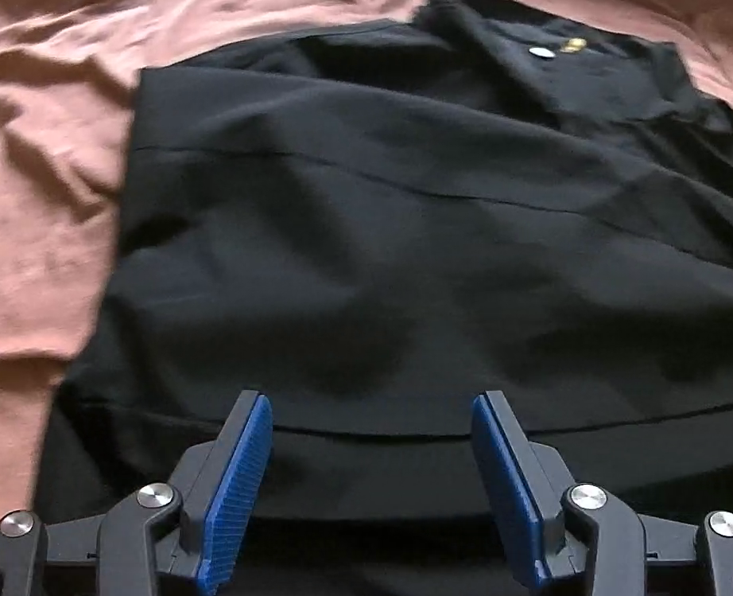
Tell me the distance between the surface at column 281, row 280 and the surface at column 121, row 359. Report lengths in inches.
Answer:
2.9
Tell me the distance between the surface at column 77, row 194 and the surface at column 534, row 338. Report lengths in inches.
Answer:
9.9
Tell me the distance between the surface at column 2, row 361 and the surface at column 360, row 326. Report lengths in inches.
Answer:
6.9
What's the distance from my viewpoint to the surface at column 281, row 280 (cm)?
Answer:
20.1
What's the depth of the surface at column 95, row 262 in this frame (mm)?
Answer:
221
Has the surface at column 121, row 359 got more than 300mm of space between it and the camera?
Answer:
nope
